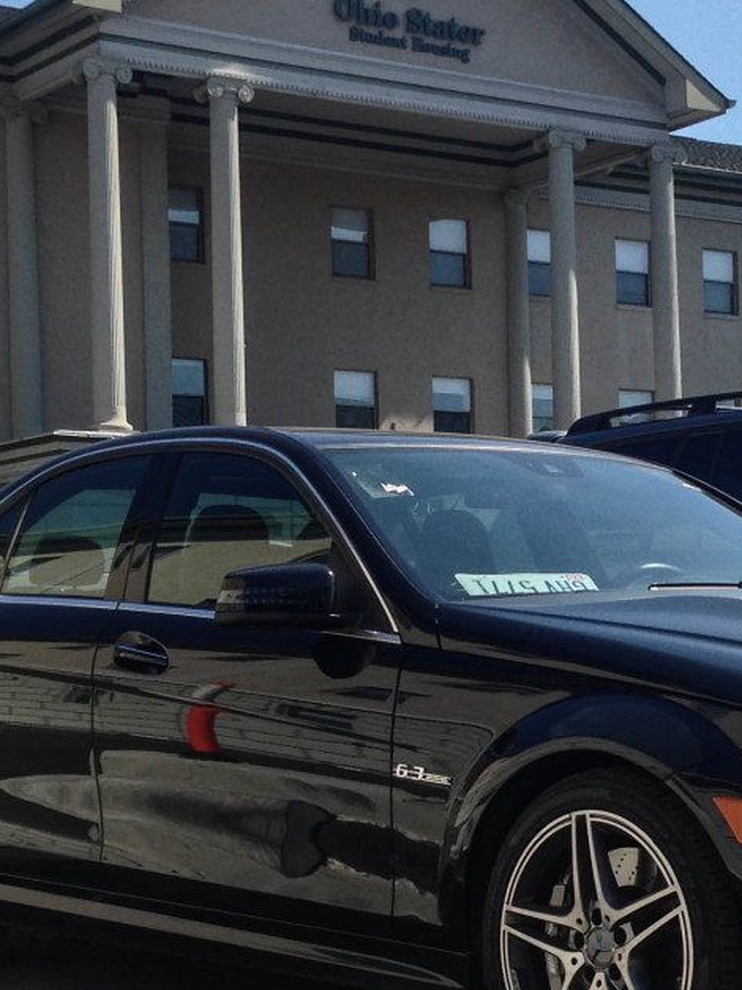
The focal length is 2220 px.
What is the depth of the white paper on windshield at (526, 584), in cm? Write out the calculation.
Endpoints: (459, 584), (597, 585)
Actual size ≈ 34.4 cm
Apparent size = √((597 − 459)² + (585 − 584)²) = 138 px
Depth = focal length × actual size ÷ apparent size = 2220 × 34.4 ÷ 138 = 553.4 cm
